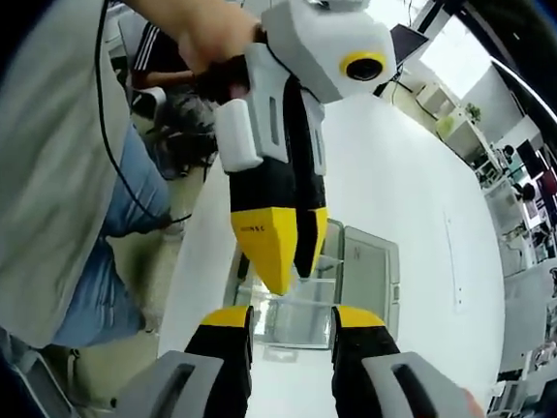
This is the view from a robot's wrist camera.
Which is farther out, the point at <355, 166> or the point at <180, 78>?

the point at <180, 78>

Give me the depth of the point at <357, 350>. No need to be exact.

59 mm

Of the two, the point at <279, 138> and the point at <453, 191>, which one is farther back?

the point at <453, 191>

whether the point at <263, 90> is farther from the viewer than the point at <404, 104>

no

